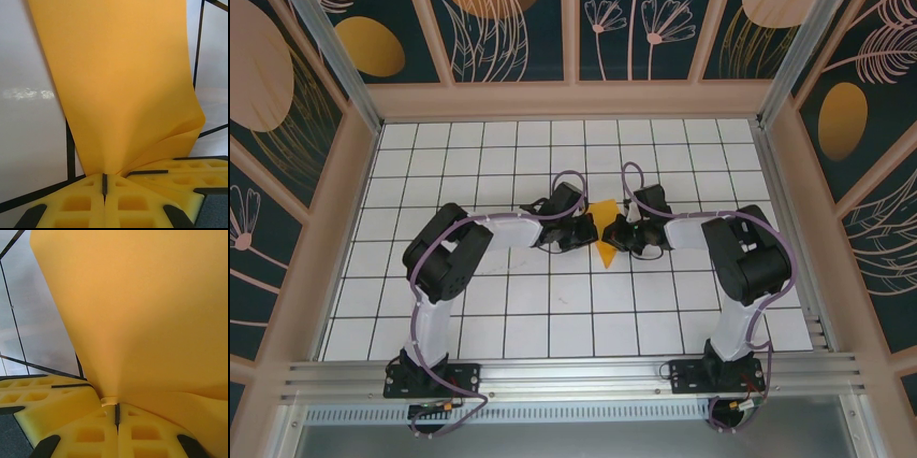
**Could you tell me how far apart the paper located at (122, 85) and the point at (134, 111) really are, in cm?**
1.6 centimeters.

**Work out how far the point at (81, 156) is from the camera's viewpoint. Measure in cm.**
8.5 centimeters.

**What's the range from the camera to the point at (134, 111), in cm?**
10.1 centimeters.

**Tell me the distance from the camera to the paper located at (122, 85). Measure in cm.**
9.3 centimeters.

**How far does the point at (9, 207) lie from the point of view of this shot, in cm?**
6.8 centimeters.

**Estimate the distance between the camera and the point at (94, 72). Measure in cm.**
8.2 centimeters.

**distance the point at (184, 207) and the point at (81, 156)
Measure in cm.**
4.8 centimeters.

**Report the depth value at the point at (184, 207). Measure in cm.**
7.7 centimeters.

